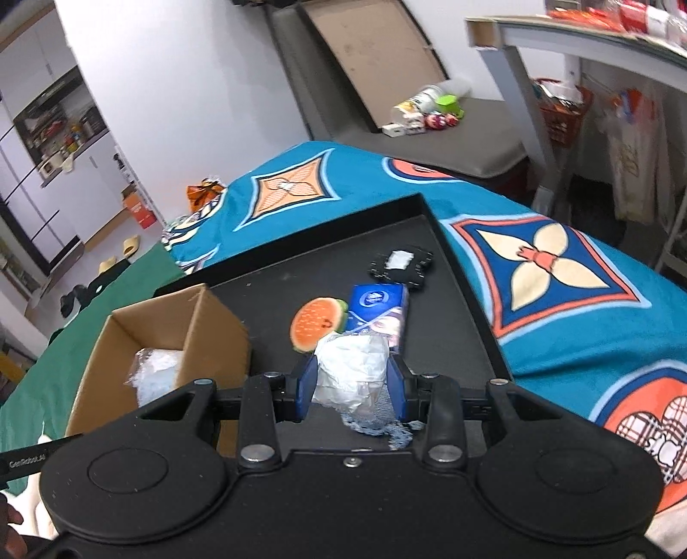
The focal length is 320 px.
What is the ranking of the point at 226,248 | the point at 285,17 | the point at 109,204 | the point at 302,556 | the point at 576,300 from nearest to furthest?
the point at 302,556 < the point at 576,300 < the point at 226,248 < the point at 285,17 < the point at 109,204

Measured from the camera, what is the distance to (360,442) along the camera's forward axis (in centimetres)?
22.5

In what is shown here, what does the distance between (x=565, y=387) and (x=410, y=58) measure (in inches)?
33.94

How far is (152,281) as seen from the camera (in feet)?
1.59

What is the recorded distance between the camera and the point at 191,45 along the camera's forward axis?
99.6 centimetres

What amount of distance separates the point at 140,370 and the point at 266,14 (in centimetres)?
161.9

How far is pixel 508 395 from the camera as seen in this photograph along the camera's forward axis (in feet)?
0.26

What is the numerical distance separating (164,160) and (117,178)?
3.910 feet

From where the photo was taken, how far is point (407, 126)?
625 millimetres

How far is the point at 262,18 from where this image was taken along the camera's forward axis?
3.615ft

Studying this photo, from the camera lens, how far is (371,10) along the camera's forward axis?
0.63 metres

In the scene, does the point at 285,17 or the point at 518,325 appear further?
the point at 285,17

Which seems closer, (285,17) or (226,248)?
(226,248)

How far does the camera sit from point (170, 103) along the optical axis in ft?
3.59

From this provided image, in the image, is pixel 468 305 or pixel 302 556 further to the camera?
pixel 468 305

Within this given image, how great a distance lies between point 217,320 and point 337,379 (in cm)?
16.8

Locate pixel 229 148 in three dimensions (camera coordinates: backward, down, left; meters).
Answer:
(-1.373, -0.653, 0.595)

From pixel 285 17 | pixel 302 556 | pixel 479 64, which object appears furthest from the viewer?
pixel 479 64

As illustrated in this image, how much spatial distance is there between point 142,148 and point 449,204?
55.07 inches

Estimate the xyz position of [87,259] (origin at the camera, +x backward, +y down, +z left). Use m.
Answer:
(-1.877, -0.187, 2.076)

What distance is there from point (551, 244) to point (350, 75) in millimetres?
595

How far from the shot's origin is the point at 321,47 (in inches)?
23.69

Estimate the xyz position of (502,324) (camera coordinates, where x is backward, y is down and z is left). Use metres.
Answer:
(-0.259, 0.036, -0.132)
